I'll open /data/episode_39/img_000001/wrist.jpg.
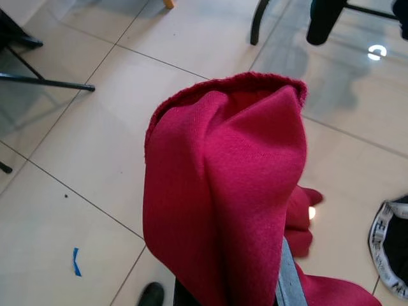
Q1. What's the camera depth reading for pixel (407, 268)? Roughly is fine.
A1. 0.61 m.

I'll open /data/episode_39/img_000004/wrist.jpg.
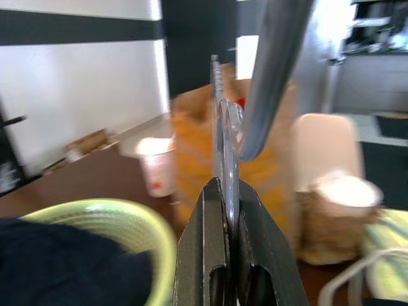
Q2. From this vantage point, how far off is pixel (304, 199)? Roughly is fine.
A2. Depth: 0.41 m.

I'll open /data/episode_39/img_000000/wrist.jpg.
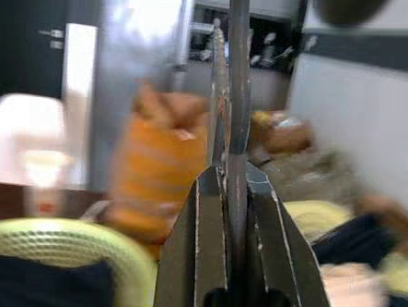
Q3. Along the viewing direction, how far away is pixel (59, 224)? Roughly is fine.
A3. Roughly 0.59 m.

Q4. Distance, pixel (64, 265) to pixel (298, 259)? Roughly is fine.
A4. About 0.59 m, straight-line.

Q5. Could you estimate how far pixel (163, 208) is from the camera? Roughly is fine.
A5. It's about 0.61 m away.

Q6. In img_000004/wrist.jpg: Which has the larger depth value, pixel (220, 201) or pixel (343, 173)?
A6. My answer is pixel (343, 173).

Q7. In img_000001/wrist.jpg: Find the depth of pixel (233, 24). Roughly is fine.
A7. 1.03 m, roughly.

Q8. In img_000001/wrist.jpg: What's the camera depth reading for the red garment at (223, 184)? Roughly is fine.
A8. About 0.06 m.

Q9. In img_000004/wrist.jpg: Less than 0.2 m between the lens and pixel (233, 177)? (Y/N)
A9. Y.

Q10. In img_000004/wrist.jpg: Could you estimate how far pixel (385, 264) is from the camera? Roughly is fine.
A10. The depth is 0.36 m.

